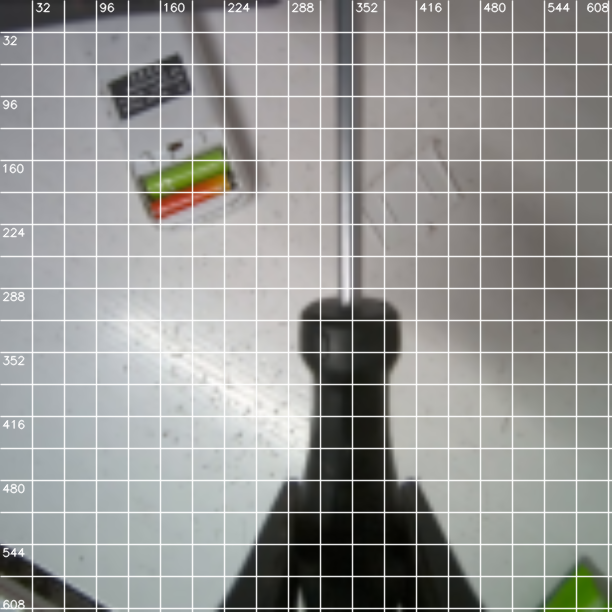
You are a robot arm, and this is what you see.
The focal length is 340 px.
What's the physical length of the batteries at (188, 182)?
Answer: Approximately 43 mm.
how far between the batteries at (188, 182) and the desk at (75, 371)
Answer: Approximately 124 mm.
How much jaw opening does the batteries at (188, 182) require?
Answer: Approximately 21 mm.
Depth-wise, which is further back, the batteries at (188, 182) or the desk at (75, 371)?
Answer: The desk.
